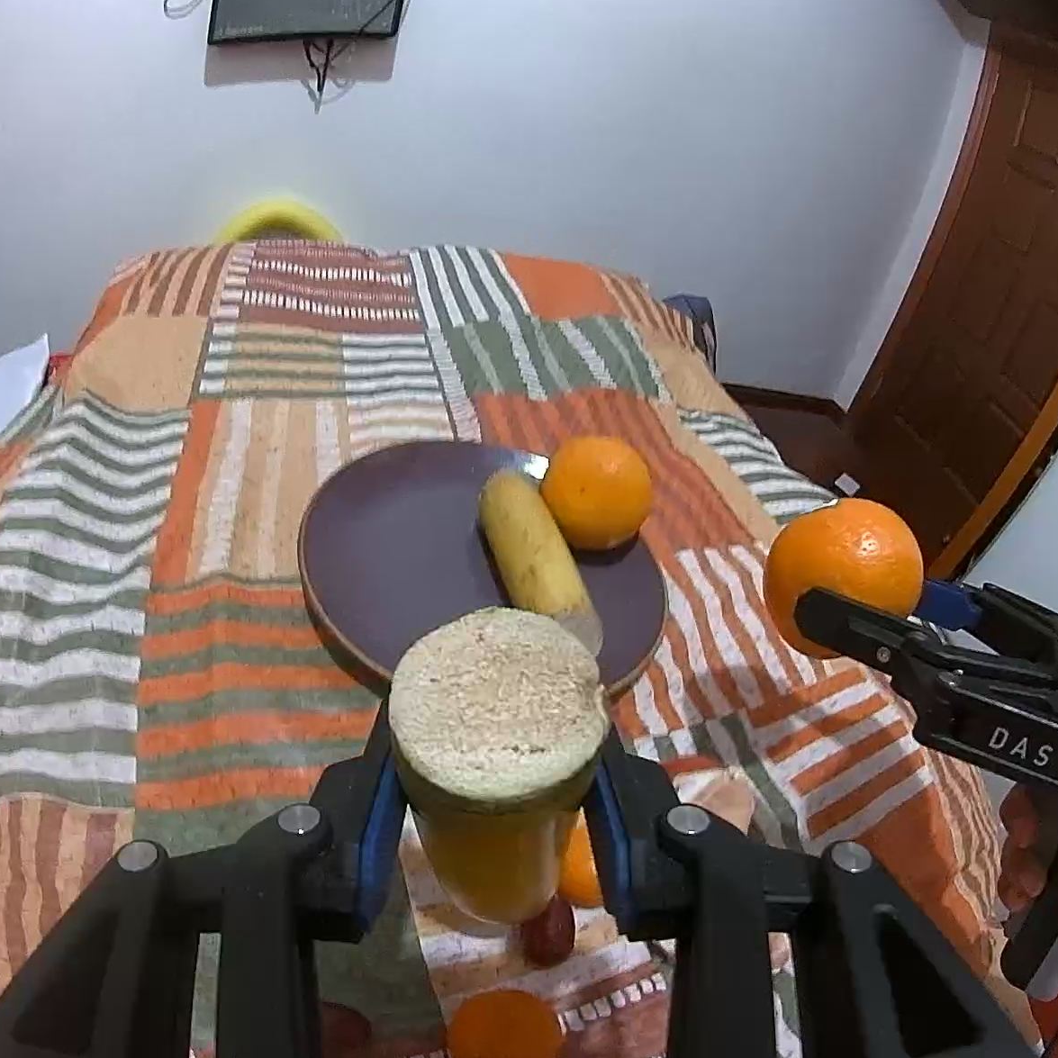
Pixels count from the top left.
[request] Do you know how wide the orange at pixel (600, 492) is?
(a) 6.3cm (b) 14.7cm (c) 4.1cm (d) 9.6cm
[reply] a
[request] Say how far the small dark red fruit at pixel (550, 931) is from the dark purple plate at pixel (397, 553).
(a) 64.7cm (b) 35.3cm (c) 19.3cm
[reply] c
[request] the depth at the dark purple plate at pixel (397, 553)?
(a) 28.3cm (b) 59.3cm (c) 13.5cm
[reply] a
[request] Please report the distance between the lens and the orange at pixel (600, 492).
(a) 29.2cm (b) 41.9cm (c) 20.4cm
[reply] a
